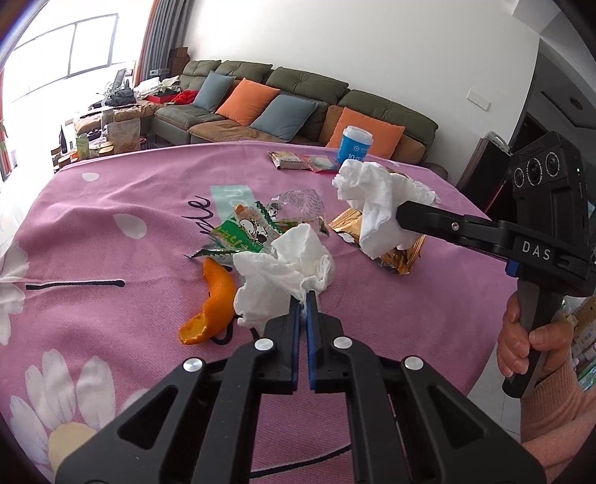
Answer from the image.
Q: What is the distance between the camera and point <406, 269> in cm?
A: 21.1 centimeters or so.
Q: If you measured from the camera, would point <124, 150> or point <231, 62> be closer?
A: Point <124, 150> is the nearer one.
Q: How far away from the viewer does point <408, 226> sit in cm?
A: Looks like 13.3 centimeters.
Q: From the camera's point of view, is point <466, 367> more than 30 centimeters away? Return a boolean.
A: False
